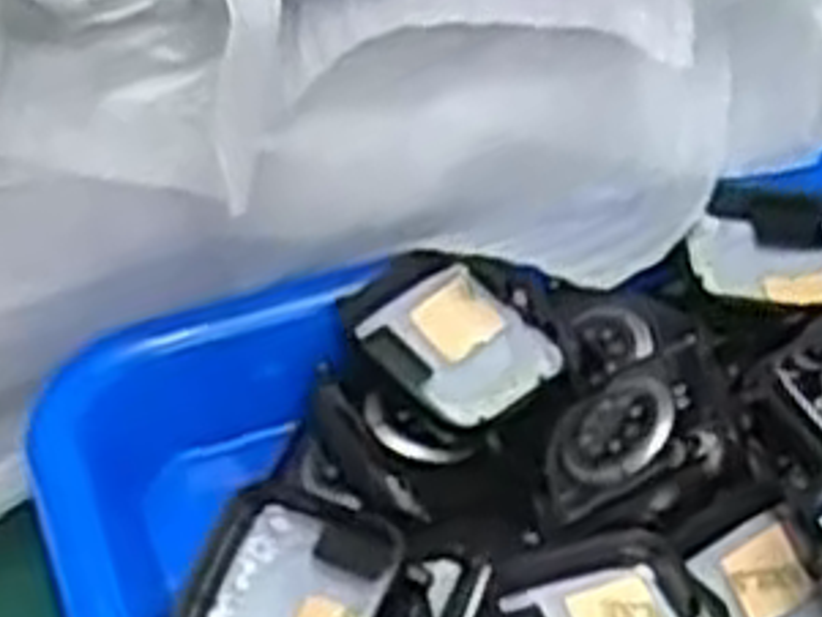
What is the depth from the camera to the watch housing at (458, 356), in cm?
36.9
